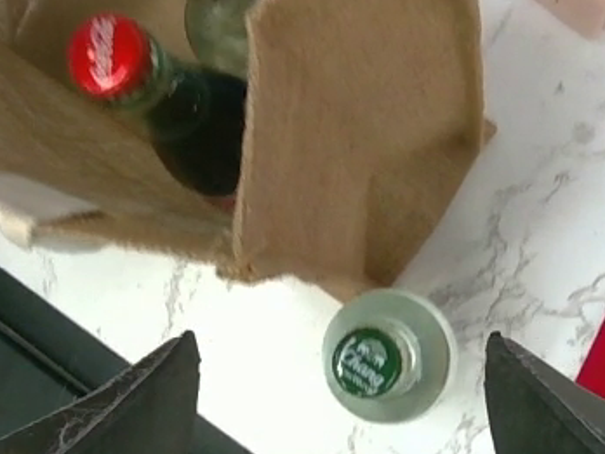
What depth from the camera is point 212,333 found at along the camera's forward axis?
451 mm

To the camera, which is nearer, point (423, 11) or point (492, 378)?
point (492, 378)

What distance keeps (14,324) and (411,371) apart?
0.33 metres

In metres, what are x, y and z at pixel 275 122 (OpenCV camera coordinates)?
(-0.008, -0.031, 0.204)

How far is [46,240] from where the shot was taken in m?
0.21

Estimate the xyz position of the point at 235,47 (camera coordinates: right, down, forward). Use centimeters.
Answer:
(-3.2, -8.7, 33.7)

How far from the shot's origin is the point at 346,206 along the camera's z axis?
32.6cm

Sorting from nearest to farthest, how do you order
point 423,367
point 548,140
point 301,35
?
point 301,35 → point 423,367 → point 548,140

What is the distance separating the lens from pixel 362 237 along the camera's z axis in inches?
15.15

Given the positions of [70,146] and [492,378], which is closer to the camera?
[492,378]

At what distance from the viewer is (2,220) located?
0.20 meters

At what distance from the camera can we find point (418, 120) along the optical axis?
33.8cm

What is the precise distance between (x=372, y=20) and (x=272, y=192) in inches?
2.65

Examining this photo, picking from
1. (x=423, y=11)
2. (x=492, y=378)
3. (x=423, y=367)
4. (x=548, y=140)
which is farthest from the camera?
(x=548, y=140)

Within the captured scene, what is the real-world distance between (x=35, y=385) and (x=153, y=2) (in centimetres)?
28.0

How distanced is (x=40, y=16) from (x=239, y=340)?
27.7 cm

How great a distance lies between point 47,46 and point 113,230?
34.5 centimetres

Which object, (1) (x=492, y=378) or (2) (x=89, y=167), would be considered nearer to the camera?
(1) (x=492, y=378)

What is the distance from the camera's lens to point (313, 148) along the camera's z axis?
254mm

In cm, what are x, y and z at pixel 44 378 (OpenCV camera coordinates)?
(-17.7, 10.5, 47.6)

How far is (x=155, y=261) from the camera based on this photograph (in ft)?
1.54

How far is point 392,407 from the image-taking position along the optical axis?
0.943 ft

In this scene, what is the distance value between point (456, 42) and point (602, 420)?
0.687 feet
